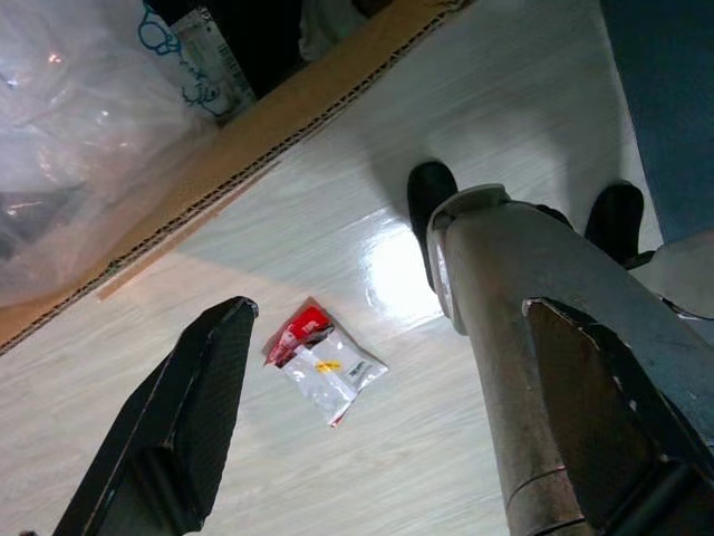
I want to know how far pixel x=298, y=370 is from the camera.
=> 67 cm.
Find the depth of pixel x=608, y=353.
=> 8 cm.
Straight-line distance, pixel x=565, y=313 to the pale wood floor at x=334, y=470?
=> 74 cm.
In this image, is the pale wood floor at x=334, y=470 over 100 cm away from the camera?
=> No.
